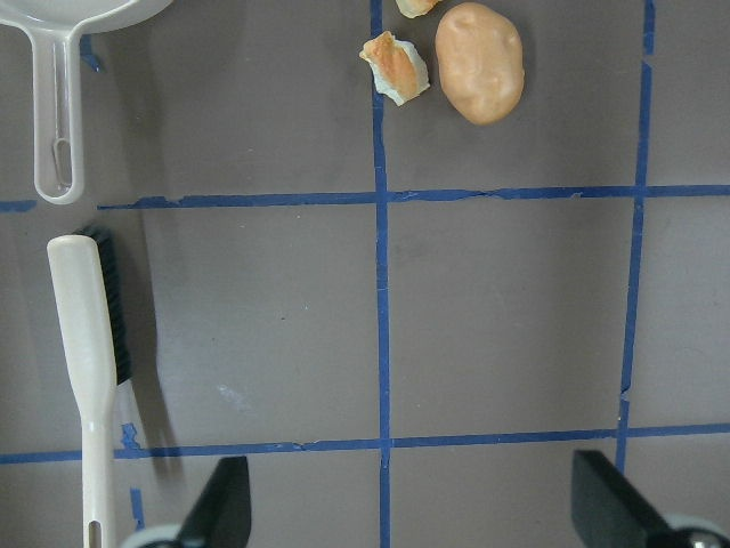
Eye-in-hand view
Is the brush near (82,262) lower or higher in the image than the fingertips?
higher
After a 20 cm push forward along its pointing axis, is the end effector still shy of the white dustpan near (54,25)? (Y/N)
Y
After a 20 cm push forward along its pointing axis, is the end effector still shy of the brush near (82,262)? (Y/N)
Y
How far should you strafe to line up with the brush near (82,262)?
left: 9.4 in
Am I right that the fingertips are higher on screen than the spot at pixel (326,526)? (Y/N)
Y
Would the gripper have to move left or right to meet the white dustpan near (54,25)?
left
